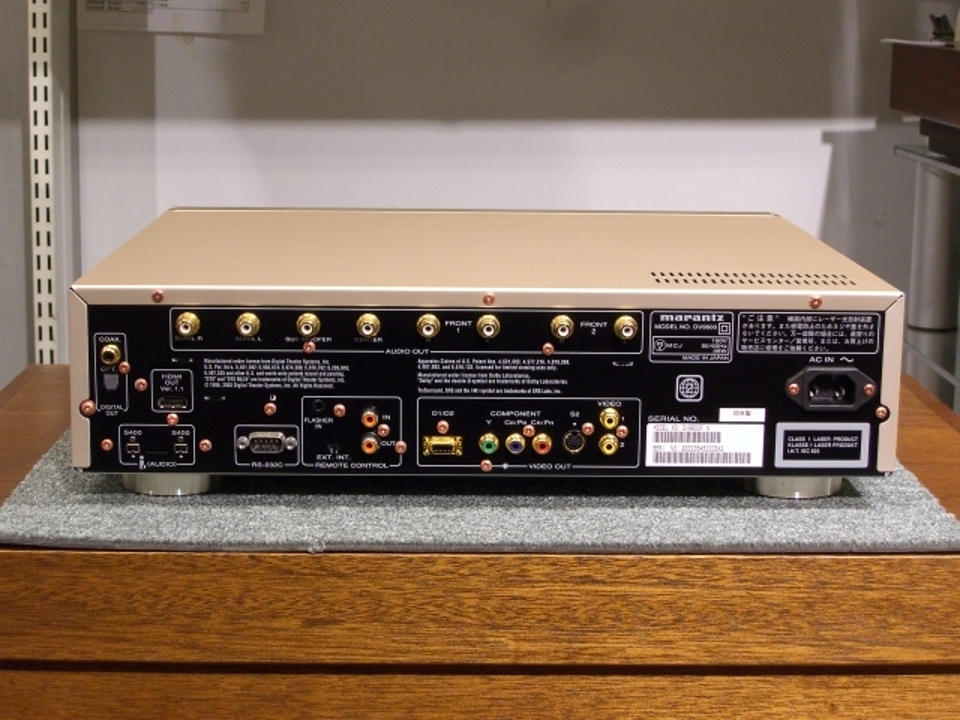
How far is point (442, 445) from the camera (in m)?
1.00
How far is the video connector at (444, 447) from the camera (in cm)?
100.3
